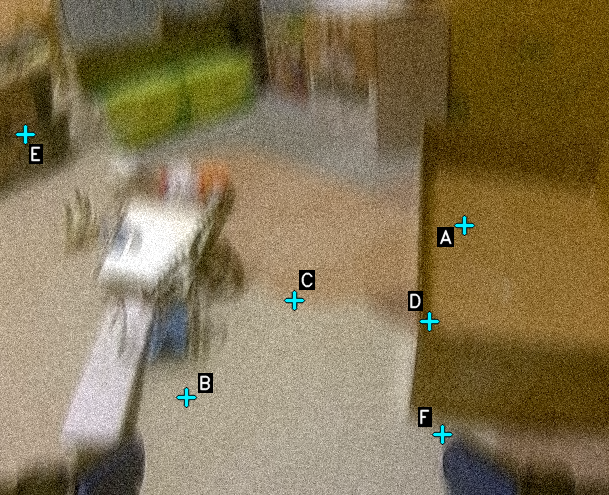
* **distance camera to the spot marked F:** 23.6 cm
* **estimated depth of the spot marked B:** 27.2 cm
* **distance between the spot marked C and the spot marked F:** 15.1 cm
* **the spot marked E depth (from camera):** 61.1 cm
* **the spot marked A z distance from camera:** 41.1 cm
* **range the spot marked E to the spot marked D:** 64.2 cm
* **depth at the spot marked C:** 34.3 cm
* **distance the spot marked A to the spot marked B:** 28.6 cm
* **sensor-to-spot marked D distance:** 30.9 cm
